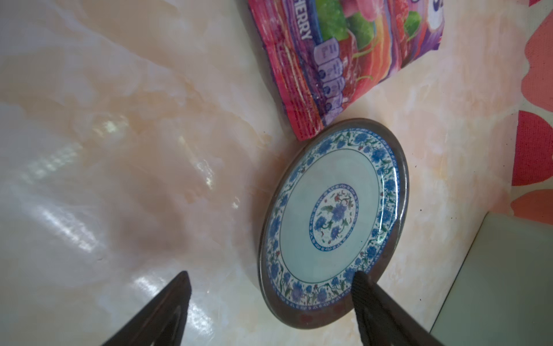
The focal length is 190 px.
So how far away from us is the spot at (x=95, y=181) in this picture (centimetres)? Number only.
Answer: 8.4
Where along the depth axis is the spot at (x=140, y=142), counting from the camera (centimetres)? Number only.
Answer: 8.9
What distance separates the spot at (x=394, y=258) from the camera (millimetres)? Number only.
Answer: 227
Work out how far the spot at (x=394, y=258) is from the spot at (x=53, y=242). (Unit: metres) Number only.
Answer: 0.285
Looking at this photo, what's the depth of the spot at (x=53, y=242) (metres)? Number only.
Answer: 0.081
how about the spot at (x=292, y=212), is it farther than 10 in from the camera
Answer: No.
